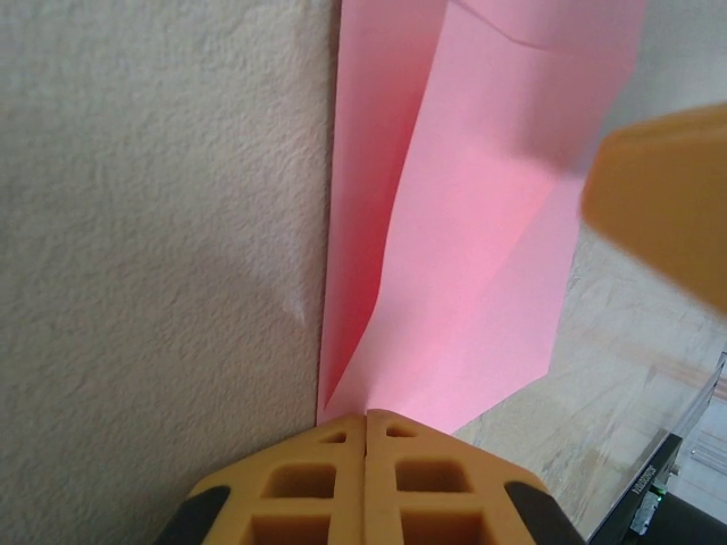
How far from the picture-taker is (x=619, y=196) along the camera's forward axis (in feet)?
0.253

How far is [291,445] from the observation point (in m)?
0.076

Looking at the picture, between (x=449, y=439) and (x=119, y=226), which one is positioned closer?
(x=119, y=226)

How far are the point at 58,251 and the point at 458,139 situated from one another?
0.069 meters

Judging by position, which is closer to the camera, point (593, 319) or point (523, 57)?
point (523, 57)

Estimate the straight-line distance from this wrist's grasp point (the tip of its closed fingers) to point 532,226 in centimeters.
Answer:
6.8

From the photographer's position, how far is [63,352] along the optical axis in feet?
0.169

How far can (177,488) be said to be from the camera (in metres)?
0.068

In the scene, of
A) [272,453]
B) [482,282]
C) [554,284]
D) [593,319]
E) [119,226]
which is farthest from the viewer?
[593,319]

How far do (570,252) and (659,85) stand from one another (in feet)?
0.217

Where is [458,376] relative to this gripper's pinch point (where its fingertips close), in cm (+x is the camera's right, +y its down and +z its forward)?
(2.5, -0.7, 2.1)

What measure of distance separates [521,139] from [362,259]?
5.2 cm

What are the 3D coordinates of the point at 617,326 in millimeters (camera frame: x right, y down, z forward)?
(118, 26, 200)

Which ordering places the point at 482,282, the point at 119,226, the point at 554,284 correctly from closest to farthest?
the point at 119,226 → the point at 482,282 → the point at 554,284

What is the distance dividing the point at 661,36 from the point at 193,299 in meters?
0.160

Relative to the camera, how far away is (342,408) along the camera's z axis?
0.288 feet

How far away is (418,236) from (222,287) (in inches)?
1.59

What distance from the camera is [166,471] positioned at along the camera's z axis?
6.6cm

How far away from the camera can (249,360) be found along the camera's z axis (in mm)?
70

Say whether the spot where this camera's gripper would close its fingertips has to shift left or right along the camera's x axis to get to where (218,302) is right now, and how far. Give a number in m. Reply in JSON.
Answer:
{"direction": "left", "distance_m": 0.021}

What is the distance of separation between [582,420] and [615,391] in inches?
1.57

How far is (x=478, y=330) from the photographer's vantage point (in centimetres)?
11.5

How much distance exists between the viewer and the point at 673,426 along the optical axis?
43.6 centimetres

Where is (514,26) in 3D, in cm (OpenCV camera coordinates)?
(3.1, -4.8, 8.7)

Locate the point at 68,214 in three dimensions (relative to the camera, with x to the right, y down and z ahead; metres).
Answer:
(-0.032, -0.006, 0.048)

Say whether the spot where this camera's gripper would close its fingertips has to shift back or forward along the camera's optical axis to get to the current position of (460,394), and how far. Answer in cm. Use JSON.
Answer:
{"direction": "forward", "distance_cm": 2.5}
